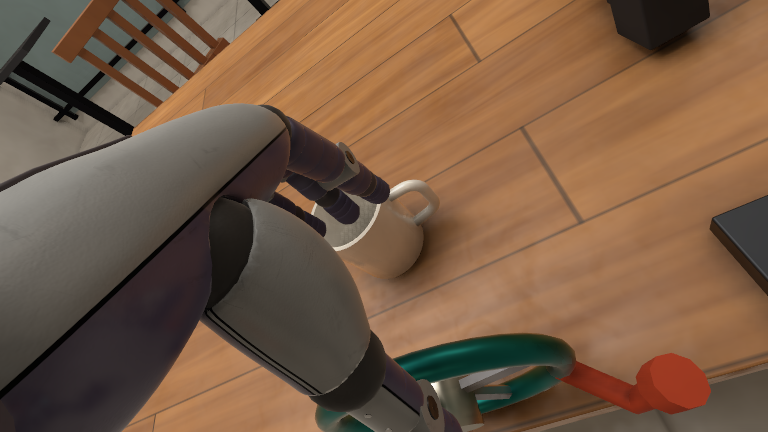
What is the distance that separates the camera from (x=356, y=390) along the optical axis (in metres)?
0.099

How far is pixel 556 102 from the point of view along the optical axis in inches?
15.59

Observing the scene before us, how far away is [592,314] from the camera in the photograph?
29.5 cm

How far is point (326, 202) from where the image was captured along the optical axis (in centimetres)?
21.2

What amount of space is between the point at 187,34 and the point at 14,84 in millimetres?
2052

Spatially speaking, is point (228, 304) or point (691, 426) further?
point (691, 426)

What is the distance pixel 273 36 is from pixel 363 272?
71.2cm

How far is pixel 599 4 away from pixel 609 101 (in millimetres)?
139

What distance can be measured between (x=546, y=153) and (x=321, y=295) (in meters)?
0.349

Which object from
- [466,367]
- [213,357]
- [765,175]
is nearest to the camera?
[466,367]

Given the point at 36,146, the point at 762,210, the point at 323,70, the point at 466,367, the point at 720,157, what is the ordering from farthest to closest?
the point at 36,146, the point at 323,70, the point at 720,157, the point at 762,210, the point at 466,367

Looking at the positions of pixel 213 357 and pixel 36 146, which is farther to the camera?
pixel 36 146

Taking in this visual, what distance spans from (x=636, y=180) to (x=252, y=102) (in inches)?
28.22

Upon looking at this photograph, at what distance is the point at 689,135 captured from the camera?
31.3cm

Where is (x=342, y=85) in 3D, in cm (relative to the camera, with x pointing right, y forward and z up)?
(-7.0, 63.6, 21.9)

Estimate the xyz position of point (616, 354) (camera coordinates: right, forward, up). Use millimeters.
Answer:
(169, 276, -101)

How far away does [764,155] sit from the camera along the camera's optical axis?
0.280m

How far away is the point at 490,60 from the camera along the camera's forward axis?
18.69 inches

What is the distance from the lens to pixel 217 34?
12.602 ft

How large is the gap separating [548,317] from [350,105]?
16.90 inches

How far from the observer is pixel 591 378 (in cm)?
23.2

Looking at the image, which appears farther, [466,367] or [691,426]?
[691,426]

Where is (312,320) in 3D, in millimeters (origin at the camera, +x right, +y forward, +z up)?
(-16, 86, -24)
